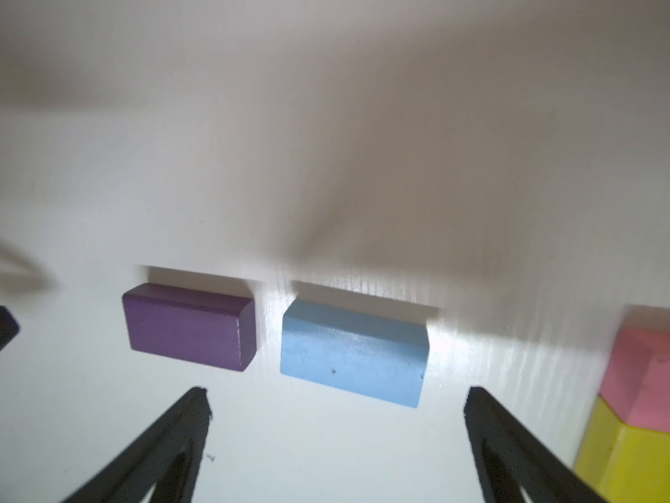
What's the camera's distance to the spot at pixel x=300, y=130? (Unit: mm) Answer: 112 millimetres.
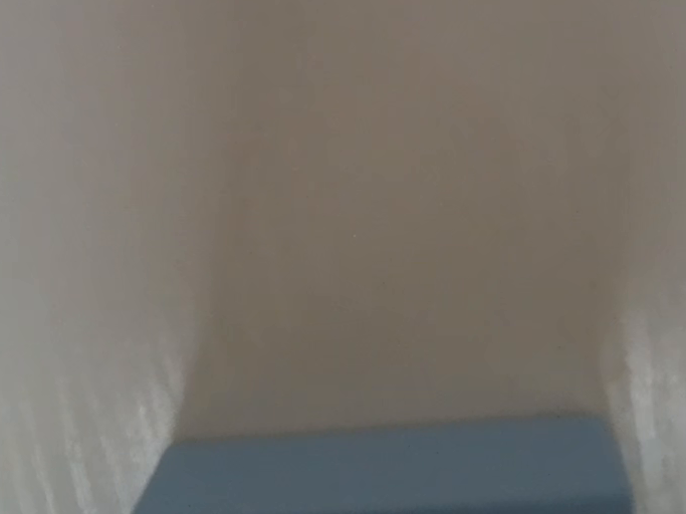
What's the camera's distance to the spot at pixel x=262, y=424? (Unit: mm) Answer: 99 millimetres.
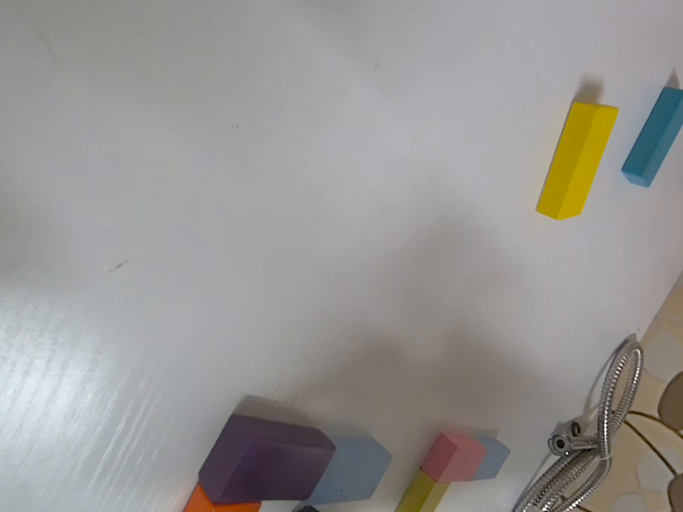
What's the camera's distance to the spot at pixel x=653, y=510? (Unit: mm) Answer: 682 millimetres.
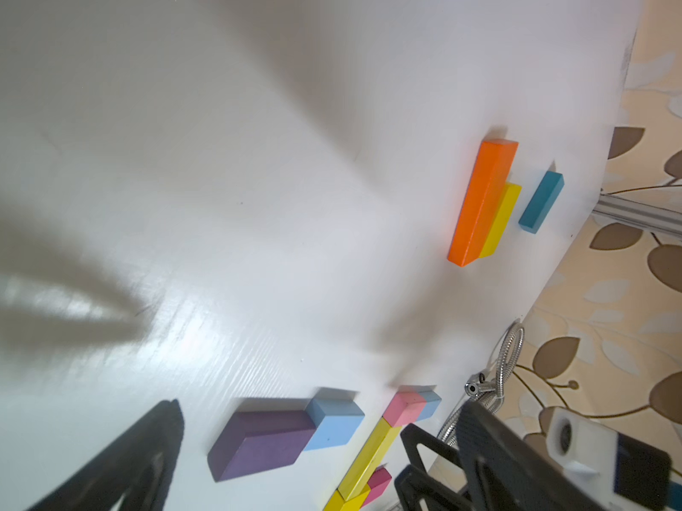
What's the camera's distance to the spot at pixel x=89, y=368? (Unit: mm) Answer: 90 millimetres.
